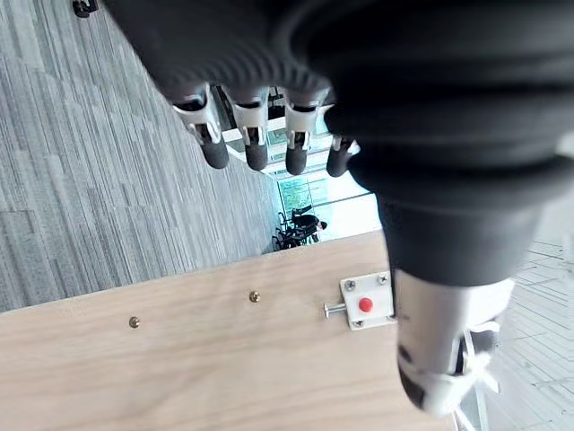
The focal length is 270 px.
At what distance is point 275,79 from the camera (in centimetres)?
6.4

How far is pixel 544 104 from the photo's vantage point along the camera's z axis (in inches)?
1.57

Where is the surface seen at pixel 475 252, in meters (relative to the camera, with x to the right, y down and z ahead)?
(0.032, 0.005, 0.048)

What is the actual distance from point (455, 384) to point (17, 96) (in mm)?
1242

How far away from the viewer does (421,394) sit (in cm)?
7.4

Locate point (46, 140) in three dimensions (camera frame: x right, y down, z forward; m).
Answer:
(-0.817, -0.267, 0.886)

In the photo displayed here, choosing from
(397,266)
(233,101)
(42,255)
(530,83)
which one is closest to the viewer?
(530,83)

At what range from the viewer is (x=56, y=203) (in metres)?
0.88

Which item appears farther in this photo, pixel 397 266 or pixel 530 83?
pixel 397 266

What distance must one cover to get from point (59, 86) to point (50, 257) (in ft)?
2.01

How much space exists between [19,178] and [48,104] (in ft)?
0.98

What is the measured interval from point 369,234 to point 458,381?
13.4cm

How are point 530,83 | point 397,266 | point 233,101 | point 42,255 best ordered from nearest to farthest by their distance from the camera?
1. point 530,83
2. point 397,266
3. point 233,101
4. point 42,255

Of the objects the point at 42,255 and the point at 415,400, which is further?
the point at 42,255

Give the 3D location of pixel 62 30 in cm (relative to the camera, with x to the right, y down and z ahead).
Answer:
(-87.9, -72.3, 100.9)

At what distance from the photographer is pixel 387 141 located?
4.7 centimetres

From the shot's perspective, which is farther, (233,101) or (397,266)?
(233,101)

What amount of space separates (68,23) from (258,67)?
1506 millimetres

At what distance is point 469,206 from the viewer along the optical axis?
0.04 metres

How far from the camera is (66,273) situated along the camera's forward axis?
2.858 ft

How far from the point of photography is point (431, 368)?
64 millimetres

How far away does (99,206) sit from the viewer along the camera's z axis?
3.422ft

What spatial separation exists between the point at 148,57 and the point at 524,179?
0.08 metres
